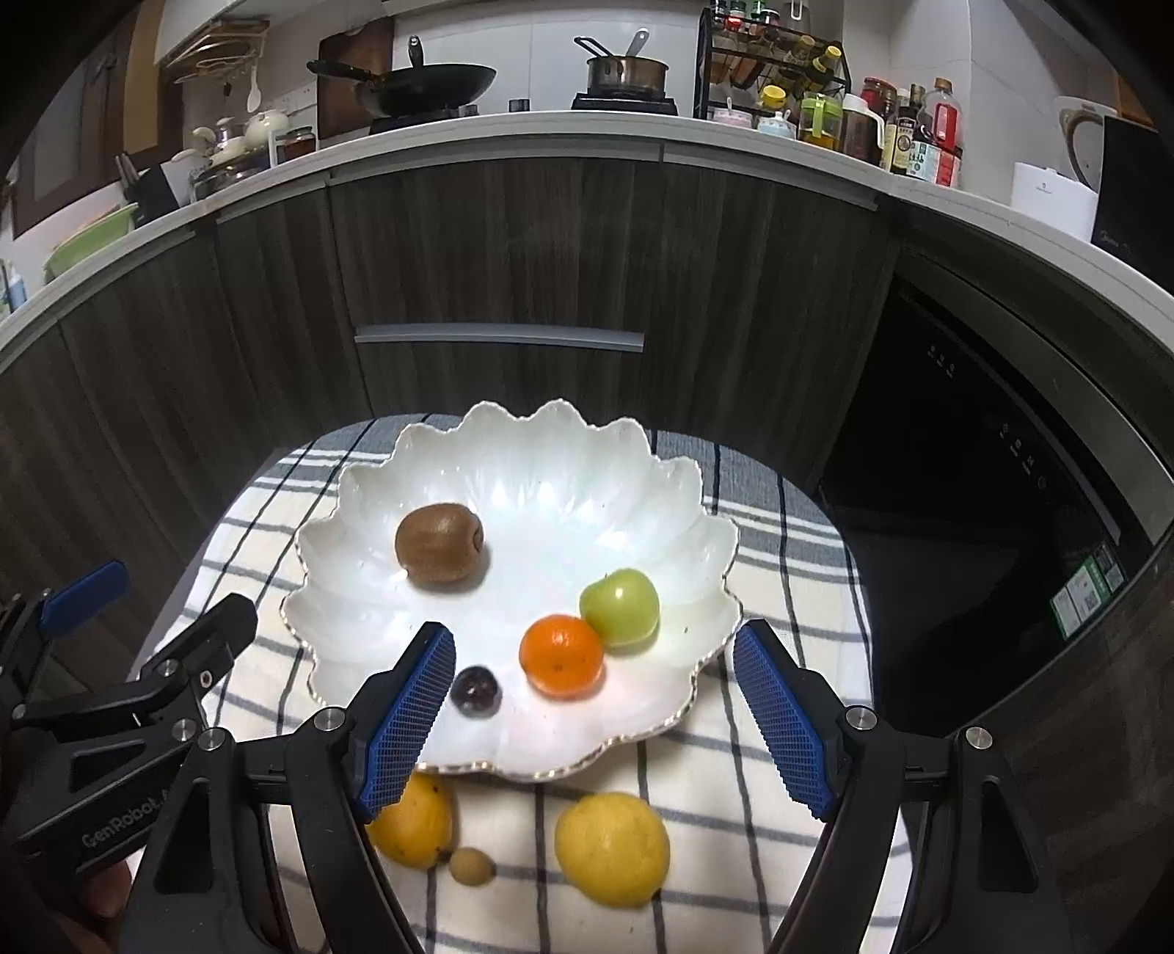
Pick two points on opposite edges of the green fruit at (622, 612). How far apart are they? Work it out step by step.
Physical size ≈ 4.3 cm
Edge pixels: (604, 577), (638, 641)
Apparent size = √((638 − 604)² + (641 − 577)²) = 72 px
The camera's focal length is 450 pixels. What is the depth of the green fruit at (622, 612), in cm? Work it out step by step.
Depth = focal length × physical size ÷ apparent size = 450 × 4.3 ÷ 72 = 26.9 cm
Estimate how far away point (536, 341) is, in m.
0.768
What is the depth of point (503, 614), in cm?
29.4
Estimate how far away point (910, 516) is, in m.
0.527
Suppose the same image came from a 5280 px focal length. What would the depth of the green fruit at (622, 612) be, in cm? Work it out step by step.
Depth = focal length × physical size ÷ apparent size = 5280 × 4.3 ÷ 72 = 315.3 cm
